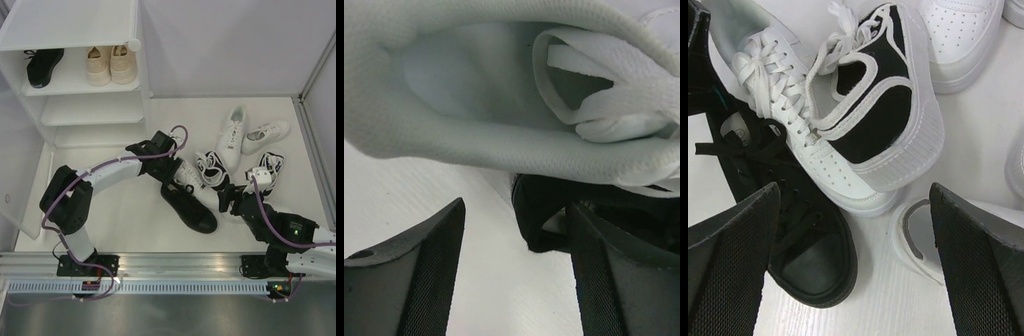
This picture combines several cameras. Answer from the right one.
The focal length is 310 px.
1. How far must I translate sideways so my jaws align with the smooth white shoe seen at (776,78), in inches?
left by 2.8in
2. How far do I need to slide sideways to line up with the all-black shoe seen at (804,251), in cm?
left by 4.4cm
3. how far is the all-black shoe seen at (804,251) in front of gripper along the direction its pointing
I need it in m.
0.027m
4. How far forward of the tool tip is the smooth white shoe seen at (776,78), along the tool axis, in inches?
5.9in
